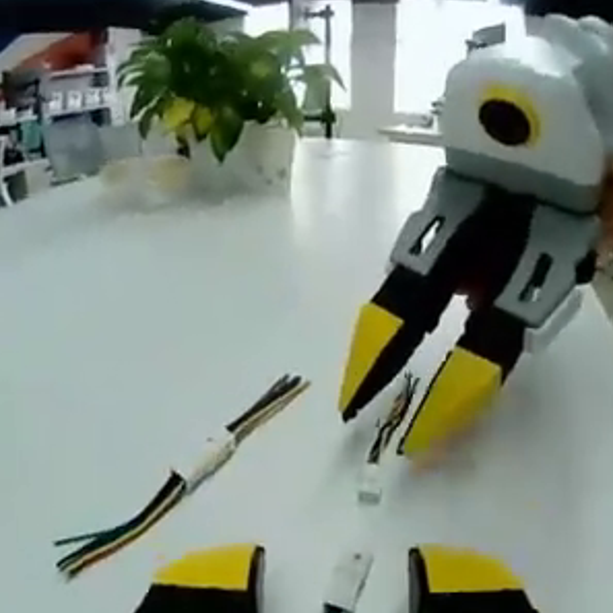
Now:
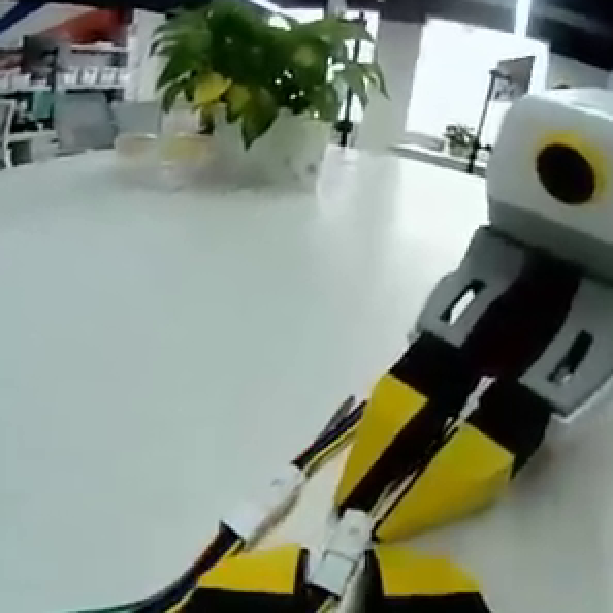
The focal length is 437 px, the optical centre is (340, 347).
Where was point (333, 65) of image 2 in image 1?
[289, 72]
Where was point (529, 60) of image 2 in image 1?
[501, 27]
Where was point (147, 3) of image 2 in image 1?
[120, 20]
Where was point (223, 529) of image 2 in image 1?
[173, 474]
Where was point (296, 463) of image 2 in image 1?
[228, 427]
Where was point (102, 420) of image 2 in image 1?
[97, 410]
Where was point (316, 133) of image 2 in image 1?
[282, 140]
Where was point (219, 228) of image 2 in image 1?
[196, 241]
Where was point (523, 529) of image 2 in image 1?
[418, 465]
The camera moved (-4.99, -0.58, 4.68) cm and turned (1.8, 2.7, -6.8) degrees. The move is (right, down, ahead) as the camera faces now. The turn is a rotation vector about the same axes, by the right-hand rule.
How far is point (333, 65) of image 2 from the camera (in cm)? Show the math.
Match in image 1: (289, 72)
Lens distortion: too large to triangulate
Depth by eye ≈ 56.8 cm
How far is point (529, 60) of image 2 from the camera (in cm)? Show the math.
Match in image 1: (501, 27)
Lens distortion: too large to triangulate
Depth by eye ≈ 217.2 cm
